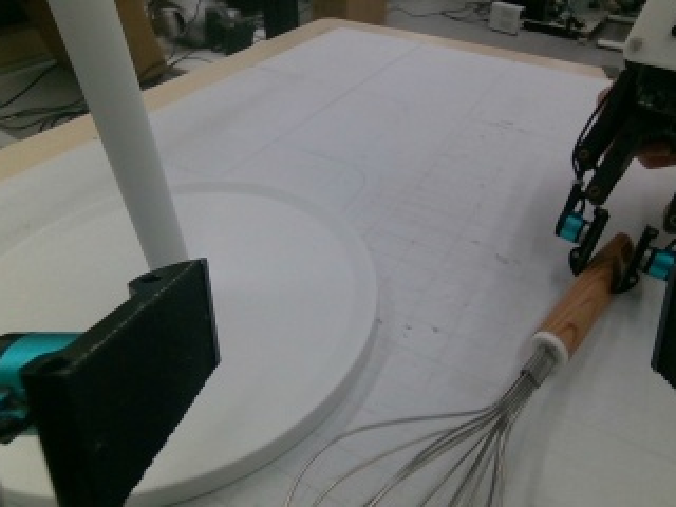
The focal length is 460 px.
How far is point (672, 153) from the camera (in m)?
0.280
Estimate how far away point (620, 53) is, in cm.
295.9
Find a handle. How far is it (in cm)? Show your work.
Pixel: (579, 307)
Opposite edges: (575, 279), (608, 302)
Size in the image = sqrt((608 - 575)**2 + (302 - 279)**2) = 40 px
Physical size ~ 2.0 cm
Depth = focal length * physical size / size in the image = 460 * 2.0 / 40 = 23.0 cm
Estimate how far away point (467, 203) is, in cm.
33.4
